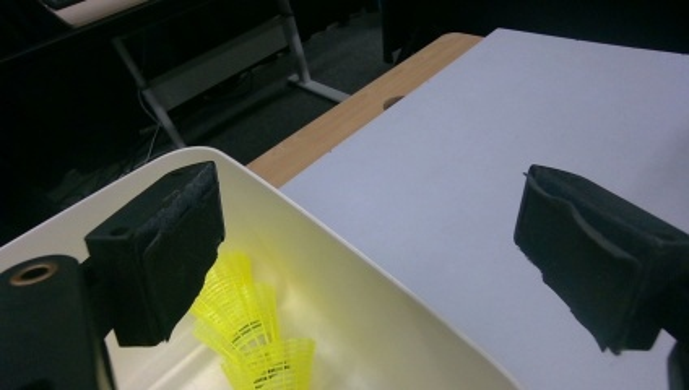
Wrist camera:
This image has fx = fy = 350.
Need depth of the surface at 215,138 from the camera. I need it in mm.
Roughly 1753 millimetres
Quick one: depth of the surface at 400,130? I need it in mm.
Roughly 452 millimetres
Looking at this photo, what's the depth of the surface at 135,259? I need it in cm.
Roughly 6.5 centimetres
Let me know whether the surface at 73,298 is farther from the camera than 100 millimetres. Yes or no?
No
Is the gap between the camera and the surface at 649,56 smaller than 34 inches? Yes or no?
Yes
